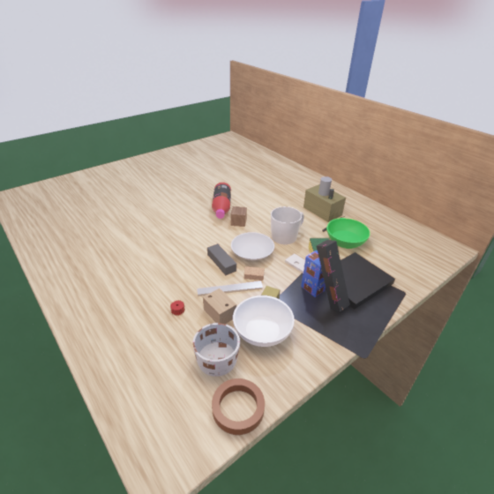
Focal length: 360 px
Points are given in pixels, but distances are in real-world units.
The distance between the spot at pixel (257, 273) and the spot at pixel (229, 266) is 81 mm.
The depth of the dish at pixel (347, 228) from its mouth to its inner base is 37 mm.
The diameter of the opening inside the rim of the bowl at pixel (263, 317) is 138 mm.
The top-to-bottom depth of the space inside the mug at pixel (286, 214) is 83 mm.
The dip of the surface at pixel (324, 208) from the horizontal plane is 90°.
